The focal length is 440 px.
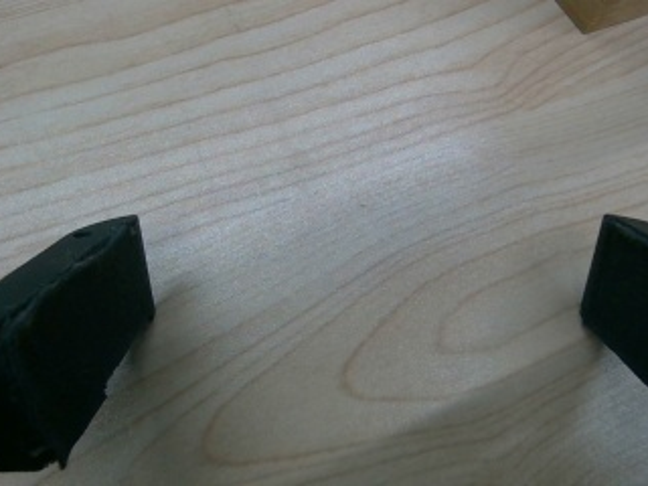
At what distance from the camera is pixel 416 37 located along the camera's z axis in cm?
12.6

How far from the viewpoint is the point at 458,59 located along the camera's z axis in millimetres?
123

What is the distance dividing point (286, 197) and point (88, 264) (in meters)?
0.050

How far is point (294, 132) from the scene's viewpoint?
0.375 feet

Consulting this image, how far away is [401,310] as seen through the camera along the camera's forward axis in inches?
3.81

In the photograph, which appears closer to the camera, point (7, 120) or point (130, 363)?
point (130, 363)

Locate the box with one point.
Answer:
(616,9)

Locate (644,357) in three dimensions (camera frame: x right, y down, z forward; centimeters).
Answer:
(5.3, 1.9, 7.1)

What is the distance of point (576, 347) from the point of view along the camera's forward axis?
93mm

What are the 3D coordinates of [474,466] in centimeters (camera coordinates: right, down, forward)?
(3.0, 4.4, 8.5)

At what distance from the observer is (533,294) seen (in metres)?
0.098

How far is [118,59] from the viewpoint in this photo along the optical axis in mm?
124

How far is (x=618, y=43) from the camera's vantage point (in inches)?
4.89

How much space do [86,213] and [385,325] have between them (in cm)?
7.5

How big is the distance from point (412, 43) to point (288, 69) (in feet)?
0.120

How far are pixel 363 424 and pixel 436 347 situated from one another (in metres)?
0.022
